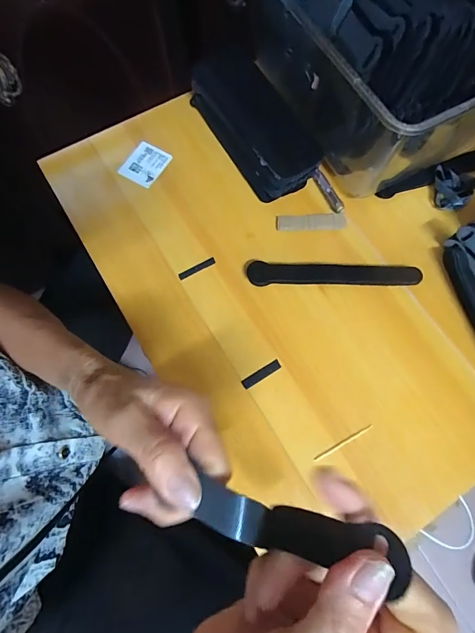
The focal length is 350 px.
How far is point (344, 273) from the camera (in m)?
0.413
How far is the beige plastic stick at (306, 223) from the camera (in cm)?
43.5
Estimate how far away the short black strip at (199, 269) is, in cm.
42.4
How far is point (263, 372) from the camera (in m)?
0.383
